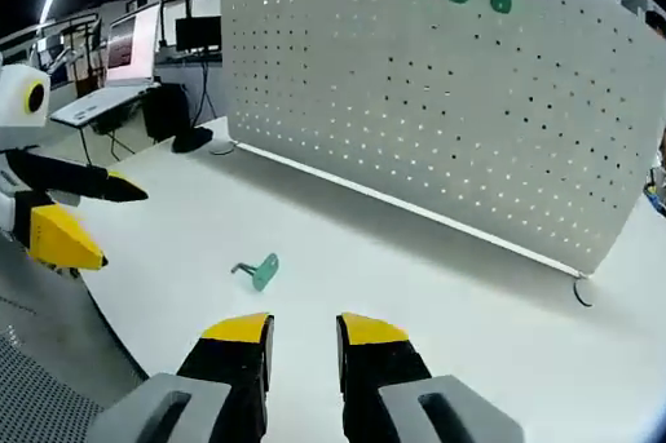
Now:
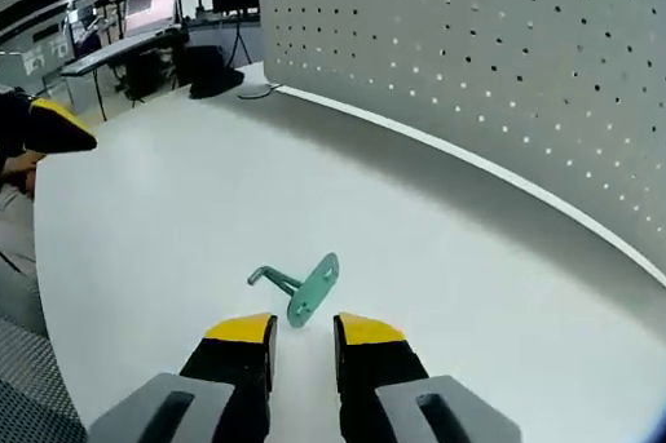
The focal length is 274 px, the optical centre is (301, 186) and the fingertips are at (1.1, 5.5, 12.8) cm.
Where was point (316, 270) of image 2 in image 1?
[265, 261]
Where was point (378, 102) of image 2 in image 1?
[318, 157]
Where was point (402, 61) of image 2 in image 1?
[344, 123]
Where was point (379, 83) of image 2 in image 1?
[318, 143]
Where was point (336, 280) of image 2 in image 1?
[278, 269]
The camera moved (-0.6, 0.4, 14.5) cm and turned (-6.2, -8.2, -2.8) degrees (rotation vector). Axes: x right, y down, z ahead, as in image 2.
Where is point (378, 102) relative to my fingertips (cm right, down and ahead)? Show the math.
Same point in image 1: (318, 157)
Lens distortion: too large to triangulate
Depth by eye: about 29.4 cm
Right of the camera: about 8.8 cm
Down from the camera: about -9.6 cm
From the fingertips = (right, down, depth) - fingertips = (8.8, -9.6, 29.4) - (1.1, 5.5, 12.8) = (7.7, -15.1, 16.6) cm
Between the fingers? no
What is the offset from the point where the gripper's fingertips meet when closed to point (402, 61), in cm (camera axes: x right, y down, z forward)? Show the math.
Same point in image 1: (344, 123)
Lens distortion: too large to triangulate
Depth by eye: about 24.5 cm
Right of the camera: about 10.4 cm
Down from the camera: about -12.8 cm
From the fingertips = (right, down, depth) - fingertips = (10.4, -12.8, 24.5) - (1.1, 5.5, 12.8) = (9.3, -18.3, 11.7) cm
Between the fingers? no
